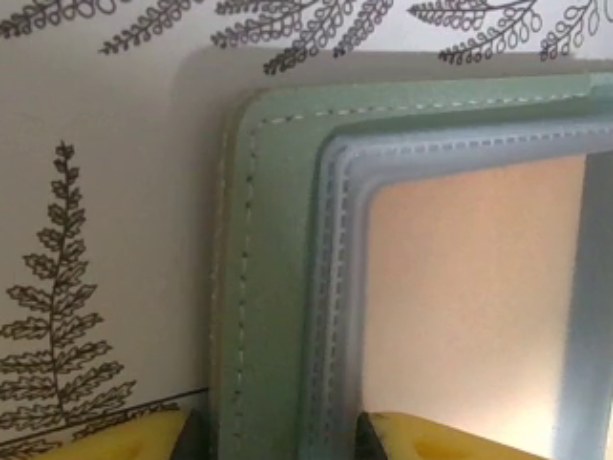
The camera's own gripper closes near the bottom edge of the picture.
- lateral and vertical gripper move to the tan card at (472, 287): right by 3 centimetres; up by 1 centimetre
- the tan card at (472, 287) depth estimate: 10 centimetres
